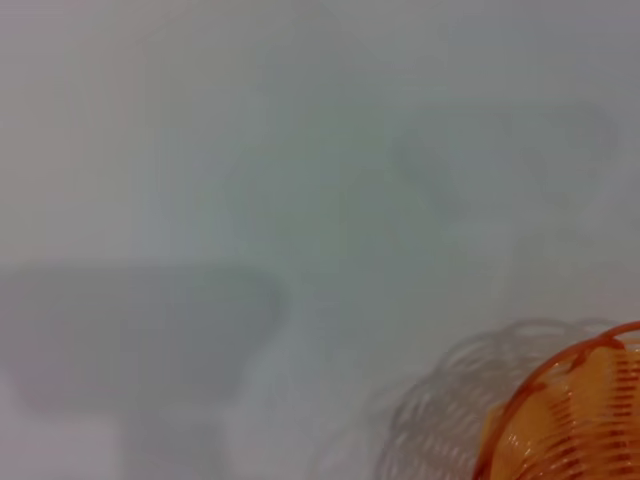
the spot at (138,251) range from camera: 22.8 centimetres
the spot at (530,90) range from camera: 29.8 centimetres
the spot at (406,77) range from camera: 28.5 centimetres
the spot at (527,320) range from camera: 25.2 centimetres
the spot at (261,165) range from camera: 25.2 centimetres
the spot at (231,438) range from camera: 21.1 centimetres
